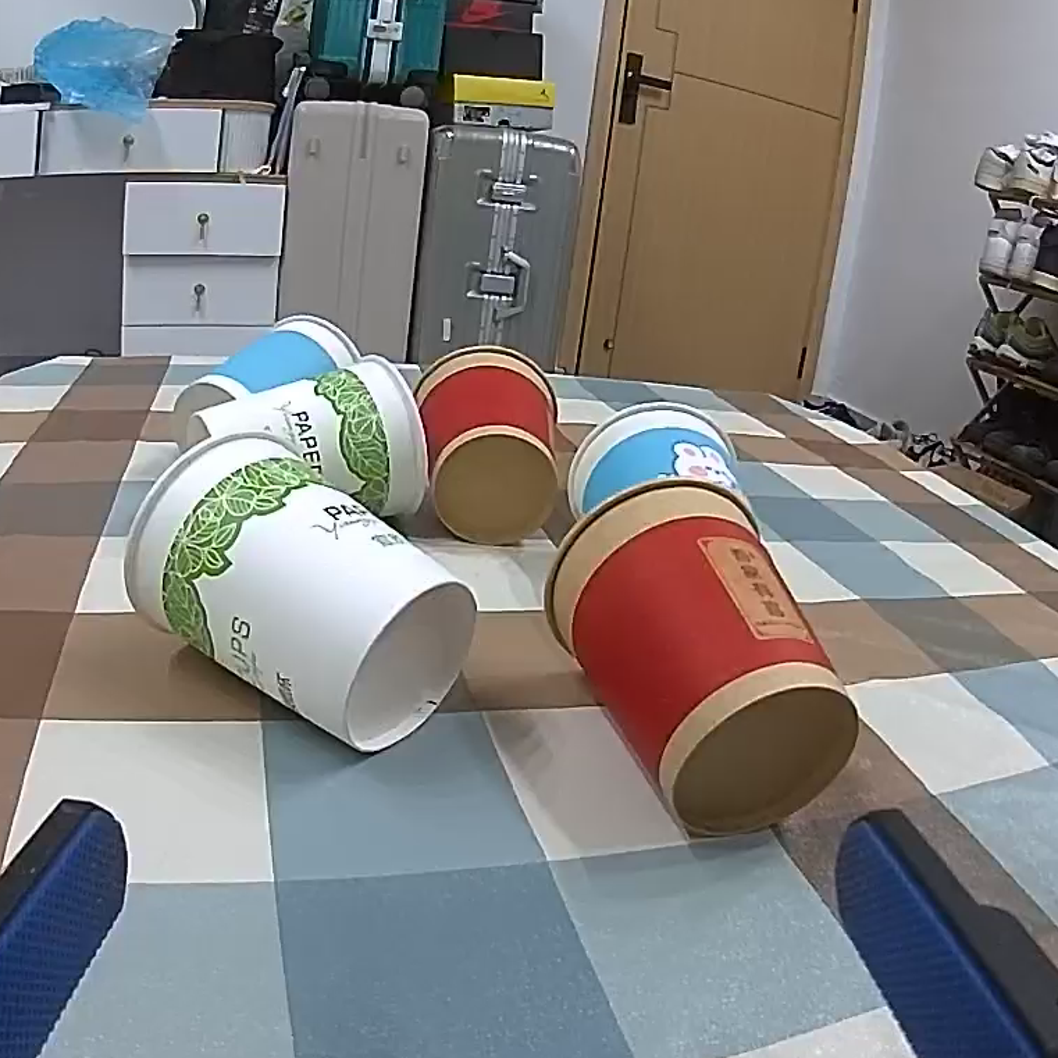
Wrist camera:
What width must the gripper clear to close on the red cup at (705, 662)? Answer: 6.7 cm.
